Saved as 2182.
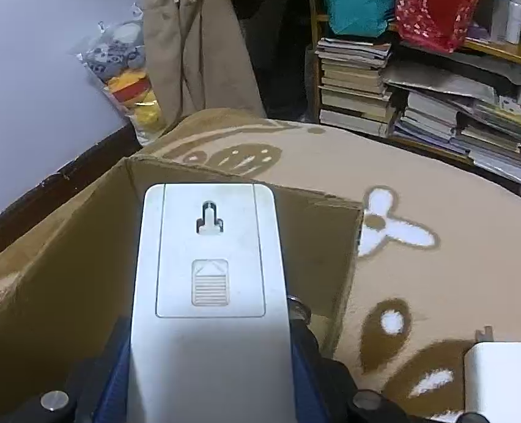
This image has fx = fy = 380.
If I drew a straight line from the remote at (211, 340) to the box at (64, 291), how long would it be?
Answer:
Around 11.7 cm.
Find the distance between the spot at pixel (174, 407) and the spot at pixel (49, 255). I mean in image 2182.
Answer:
The distance is about 11.5 cm.
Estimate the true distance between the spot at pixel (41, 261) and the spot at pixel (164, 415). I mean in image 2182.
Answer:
Somewhere around 11.3 cm.
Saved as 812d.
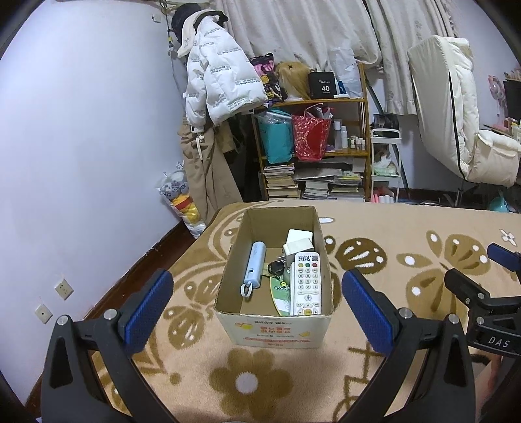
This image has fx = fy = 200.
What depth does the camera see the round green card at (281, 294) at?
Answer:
It's about 32.9 cm away.
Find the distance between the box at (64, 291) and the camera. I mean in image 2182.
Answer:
Maybe 18.1 cm.
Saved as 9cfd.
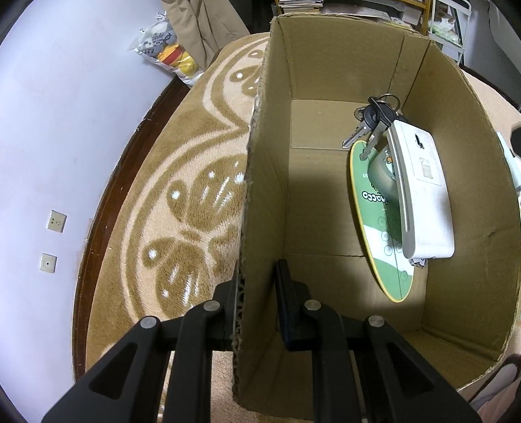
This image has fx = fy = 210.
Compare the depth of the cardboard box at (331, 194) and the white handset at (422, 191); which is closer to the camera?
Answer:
Looks like the white handset.
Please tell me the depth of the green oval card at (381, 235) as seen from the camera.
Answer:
Maybe 14.4 cm.
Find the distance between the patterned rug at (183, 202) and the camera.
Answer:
About 22.5 cm from the camera.
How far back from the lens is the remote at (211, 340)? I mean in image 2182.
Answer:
10.7 cm from the camera.
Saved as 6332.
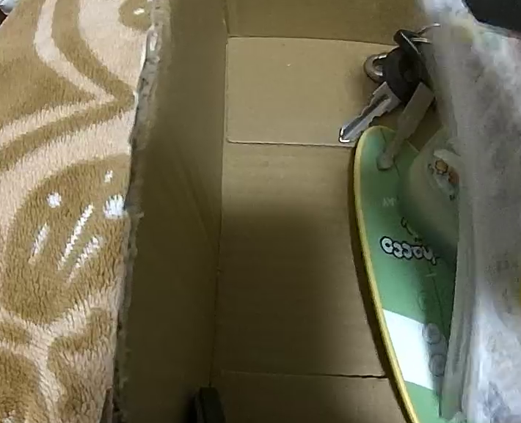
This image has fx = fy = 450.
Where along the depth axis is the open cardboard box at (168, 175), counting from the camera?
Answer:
The camera is 9.1 cm from the open cardboard box at (168, 175).
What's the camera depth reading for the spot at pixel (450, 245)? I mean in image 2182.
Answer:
Estimated at 29.5 cm.
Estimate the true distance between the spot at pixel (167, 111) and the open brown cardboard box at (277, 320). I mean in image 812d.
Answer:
I'd say 142.4 cm.
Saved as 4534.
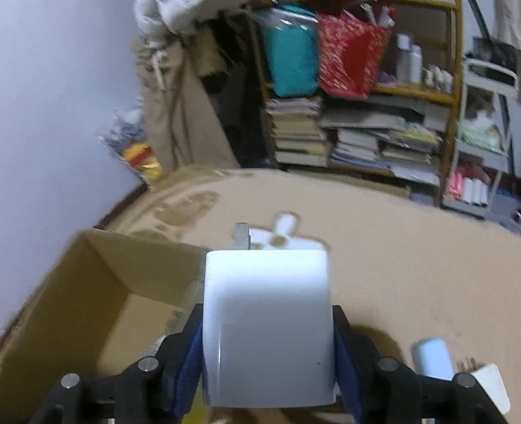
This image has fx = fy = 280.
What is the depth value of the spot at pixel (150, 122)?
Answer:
It's 95.6 cm away.
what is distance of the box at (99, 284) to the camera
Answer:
That's 23.1 cm.
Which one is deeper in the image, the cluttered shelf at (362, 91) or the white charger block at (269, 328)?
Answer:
Looks like the cluttered shelf.
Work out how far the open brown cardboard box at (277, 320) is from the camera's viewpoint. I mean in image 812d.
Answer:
20.2 cm or so.
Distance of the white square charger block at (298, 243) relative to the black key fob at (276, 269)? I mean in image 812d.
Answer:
Close to 6.7 cm.
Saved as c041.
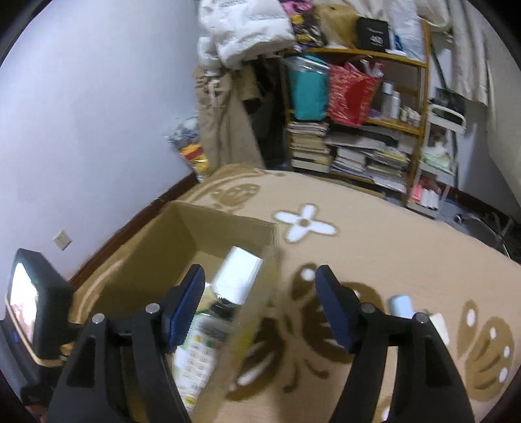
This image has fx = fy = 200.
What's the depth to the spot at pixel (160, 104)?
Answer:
Roughly 90.1 cm from the viewpoint.
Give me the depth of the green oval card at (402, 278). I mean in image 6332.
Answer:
I'd estimate 16.4 cm.
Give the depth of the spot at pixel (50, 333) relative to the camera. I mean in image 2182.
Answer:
About 17.4 cm from the camera.
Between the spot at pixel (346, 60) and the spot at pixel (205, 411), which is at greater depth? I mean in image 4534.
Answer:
My answer is the spot at pixel (346, 60).
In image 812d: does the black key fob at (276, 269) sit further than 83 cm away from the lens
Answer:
no
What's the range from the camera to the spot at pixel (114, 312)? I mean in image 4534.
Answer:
About 24.8 cm.
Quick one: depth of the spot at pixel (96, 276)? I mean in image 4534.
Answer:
Maybe 22.7 cm.
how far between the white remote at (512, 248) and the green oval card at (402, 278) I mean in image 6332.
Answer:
I get 5.3 cm.
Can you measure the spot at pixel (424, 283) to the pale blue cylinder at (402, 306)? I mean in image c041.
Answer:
7.8 cm or so.
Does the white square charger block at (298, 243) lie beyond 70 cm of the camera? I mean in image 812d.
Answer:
no
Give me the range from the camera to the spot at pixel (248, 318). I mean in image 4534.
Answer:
Around 9.5 cm.
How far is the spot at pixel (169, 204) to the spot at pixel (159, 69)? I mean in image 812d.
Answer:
Estimated: 97.5 cm.
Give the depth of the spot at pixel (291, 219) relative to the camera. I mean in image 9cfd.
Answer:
17.0 cm or so.
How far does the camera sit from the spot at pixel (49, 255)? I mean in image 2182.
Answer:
Looks like 16.7 cm.
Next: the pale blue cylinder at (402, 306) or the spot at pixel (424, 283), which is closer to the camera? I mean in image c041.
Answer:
That would be the pale blue cylinder at (402, 306).
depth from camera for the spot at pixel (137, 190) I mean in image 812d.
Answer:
103.7 cm from the camera.
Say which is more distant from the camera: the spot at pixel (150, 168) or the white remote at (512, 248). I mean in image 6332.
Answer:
I'd go with the white remote at (512, 248).
